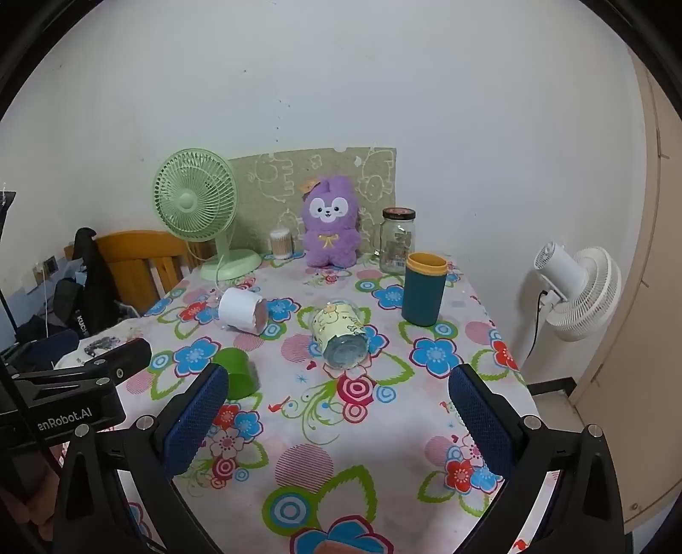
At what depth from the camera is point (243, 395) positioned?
298mm

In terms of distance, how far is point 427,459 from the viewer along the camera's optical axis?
217 millimetres

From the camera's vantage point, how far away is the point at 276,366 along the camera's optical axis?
1.152ft

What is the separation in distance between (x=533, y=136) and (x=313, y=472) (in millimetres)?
898

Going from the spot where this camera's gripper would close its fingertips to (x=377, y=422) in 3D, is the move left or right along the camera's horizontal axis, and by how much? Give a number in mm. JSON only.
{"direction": "right", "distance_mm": 41}

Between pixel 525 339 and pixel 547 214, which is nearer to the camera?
pixel 547 214

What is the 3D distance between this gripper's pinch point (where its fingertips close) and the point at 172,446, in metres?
0.089

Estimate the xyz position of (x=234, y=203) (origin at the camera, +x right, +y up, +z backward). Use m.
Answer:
(-0.226, 0.189, -0.511)

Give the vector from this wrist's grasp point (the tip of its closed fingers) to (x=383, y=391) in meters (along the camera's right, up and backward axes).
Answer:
(0.054, -0.088, -0.176)

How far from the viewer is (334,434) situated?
25.5 cm

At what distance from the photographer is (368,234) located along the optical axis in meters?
0.694

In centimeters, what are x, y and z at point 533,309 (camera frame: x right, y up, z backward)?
(69.6, -6.5, -75.0)

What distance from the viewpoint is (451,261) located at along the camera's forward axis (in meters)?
0.641

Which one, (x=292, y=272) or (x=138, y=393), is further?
(x=292, y=272)

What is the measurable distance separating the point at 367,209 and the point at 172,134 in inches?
25.43

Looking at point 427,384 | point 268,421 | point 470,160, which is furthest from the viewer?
point 470,160

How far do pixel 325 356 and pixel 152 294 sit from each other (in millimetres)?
878

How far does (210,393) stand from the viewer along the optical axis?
91mm

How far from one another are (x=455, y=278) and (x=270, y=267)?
45.5 centimetres

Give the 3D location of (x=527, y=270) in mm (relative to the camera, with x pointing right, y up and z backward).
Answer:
(606, 65, -689)

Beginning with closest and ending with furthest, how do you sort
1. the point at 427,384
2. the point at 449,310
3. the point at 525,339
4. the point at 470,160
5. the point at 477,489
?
the point at 477,489, the point at 427,384, the point at 449,310, the point at 470,160, the point at 525,339

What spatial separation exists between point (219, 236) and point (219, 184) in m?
0.173

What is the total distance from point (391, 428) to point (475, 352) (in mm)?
184

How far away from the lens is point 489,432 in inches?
2.75

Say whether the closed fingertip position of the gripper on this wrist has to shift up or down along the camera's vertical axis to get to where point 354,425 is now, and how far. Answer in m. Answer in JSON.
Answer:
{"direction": "down", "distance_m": 0.113}

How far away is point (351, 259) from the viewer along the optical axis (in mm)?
628

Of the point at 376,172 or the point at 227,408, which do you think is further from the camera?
the point at 376,172
